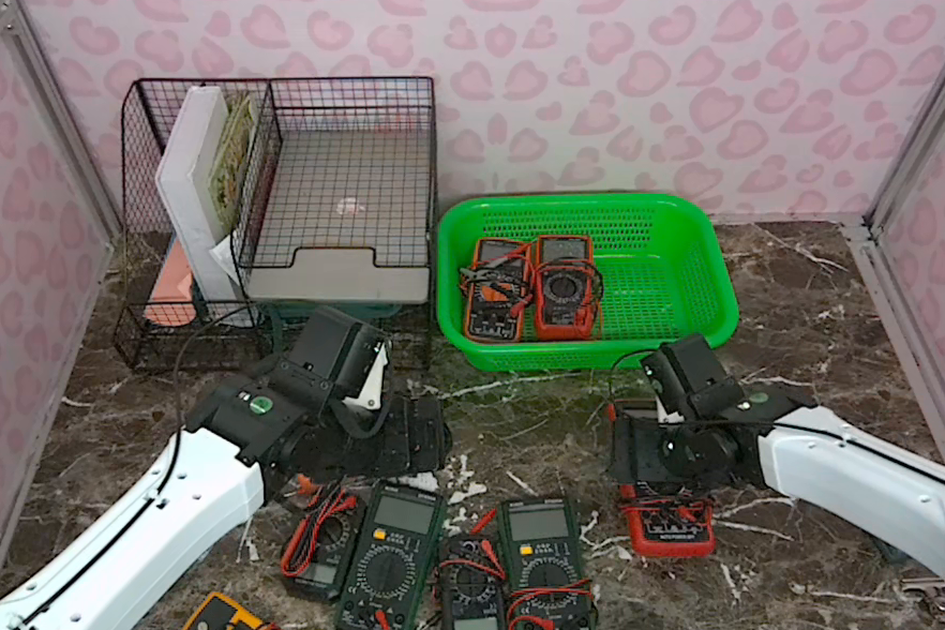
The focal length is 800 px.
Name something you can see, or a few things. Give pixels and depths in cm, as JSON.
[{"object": "black wire desk organizer", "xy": [234, 195], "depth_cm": 100.0}, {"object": "orange multimeter tall", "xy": [498, 276], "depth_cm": 109.8}, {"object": "red small Delixi multimeter", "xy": [564, 266], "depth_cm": 109.6}, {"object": "green multimeter", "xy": [552, 606], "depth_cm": 83.2}, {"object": "large green multimeter", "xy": [391, 566], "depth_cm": 87.0}, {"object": "pink notebook", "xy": [175, 302], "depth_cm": 104.8}]
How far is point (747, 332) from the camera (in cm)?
110.1
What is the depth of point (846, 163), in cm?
119.1
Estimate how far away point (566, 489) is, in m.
0.956
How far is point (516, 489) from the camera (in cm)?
95.7
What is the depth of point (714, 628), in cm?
85.2
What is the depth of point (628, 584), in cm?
88.3
